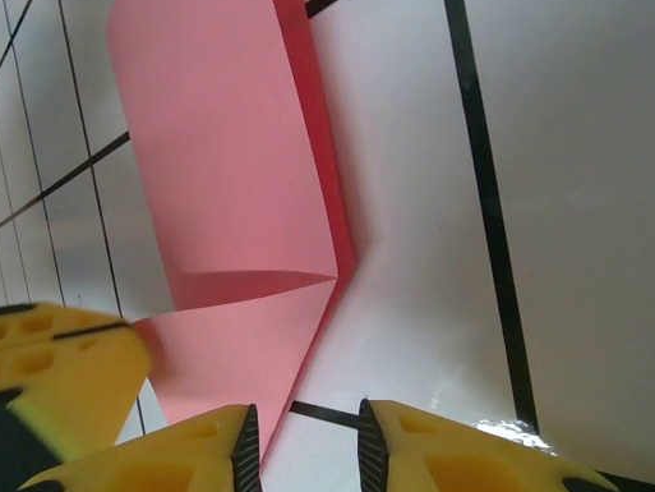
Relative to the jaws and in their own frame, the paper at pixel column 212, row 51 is 3cm to the left, 6cm up and 8cm forward.
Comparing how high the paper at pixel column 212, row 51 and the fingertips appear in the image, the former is higher.
